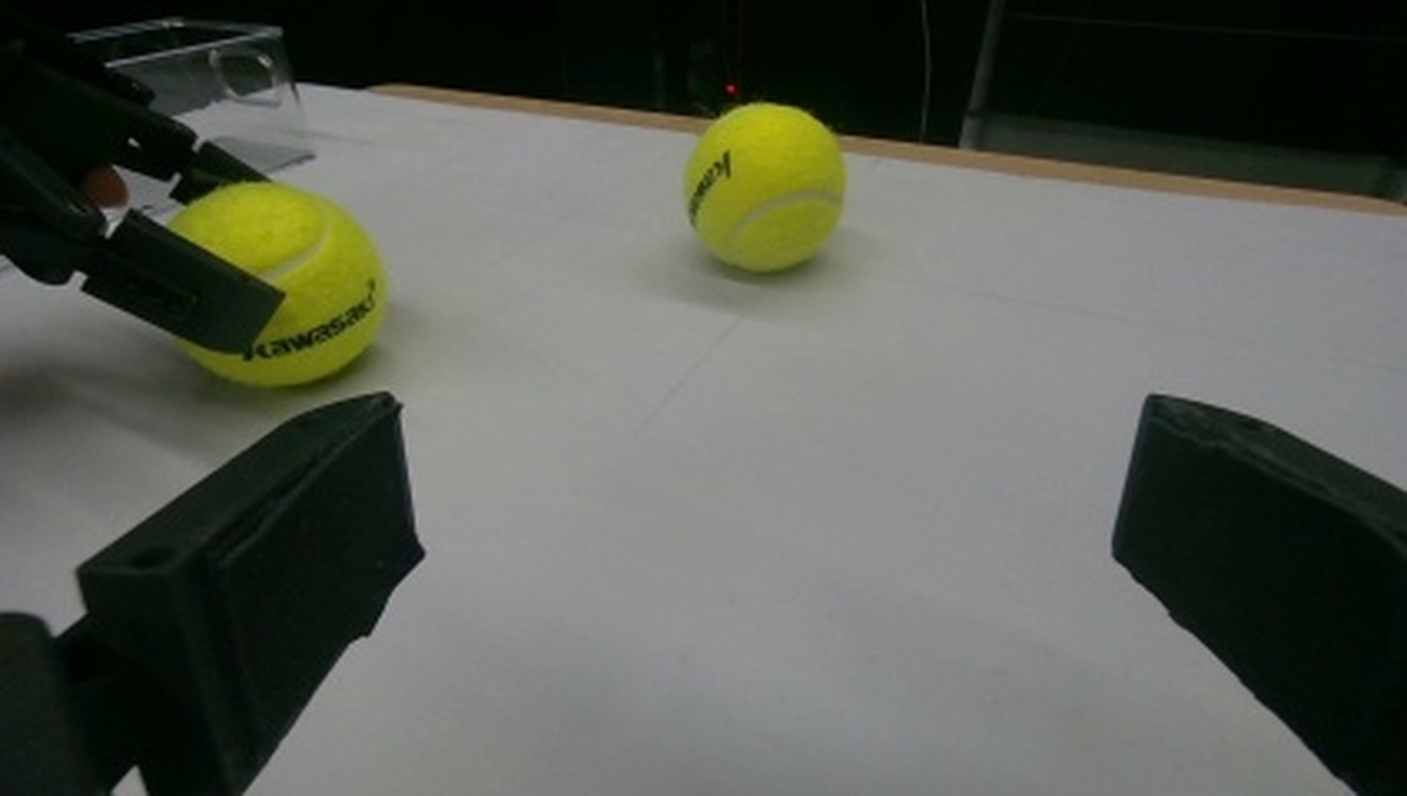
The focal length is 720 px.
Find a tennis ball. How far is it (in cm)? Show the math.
Location: (764, 174)
Edges: (764, 104), (764, 270)
Apparent span = 270 - 104 = 166 px
Real span: about 6.2 cm
Distance from the camera = focal length * real span / apparent span = 720 * 6.2 / 166 = 26.9 cm
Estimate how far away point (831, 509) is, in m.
0.193
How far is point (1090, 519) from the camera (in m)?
0.189
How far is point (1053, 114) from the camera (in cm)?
134.2
